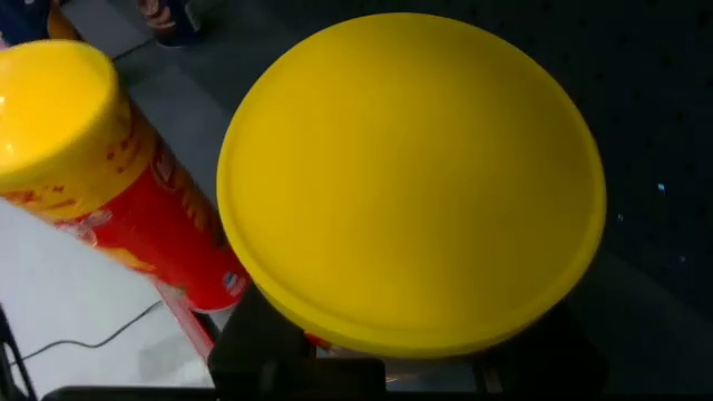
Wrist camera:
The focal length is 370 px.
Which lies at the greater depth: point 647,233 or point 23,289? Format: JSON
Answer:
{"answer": "point 23,289"}
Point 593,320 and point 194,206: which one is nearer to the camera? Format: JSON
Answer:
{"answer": "point 194,206"}
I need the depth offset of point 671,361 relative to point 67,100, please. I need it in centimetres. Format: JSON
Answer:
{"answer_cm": 15.1}
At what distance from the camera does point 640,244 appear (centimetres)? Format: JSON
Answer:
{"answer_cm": 29.6}
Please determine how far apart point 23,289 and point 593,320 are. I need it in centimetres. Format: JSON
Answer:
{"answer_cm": 51.5}
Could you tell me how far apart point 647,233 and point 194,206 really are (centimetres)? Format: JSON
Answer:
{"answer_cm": 33.1}
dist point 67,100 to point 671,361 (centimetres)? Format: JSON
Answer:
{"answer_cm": 40.2}
